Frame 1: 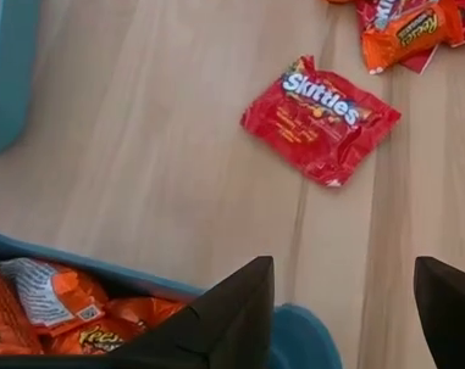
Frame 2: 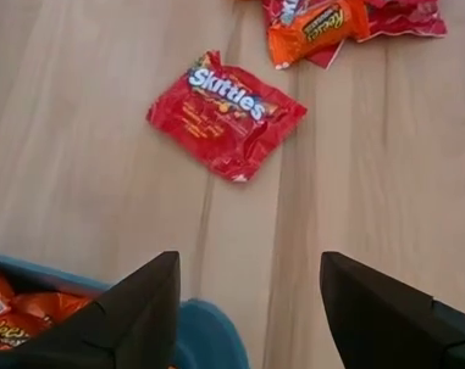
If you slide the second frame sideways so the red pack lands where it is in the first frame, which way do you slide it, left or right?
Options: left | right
right
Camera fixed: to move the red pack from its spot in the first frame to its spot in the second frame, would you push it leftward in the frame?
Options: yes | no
yes
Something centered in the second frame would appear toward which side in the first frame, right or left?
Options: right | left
right
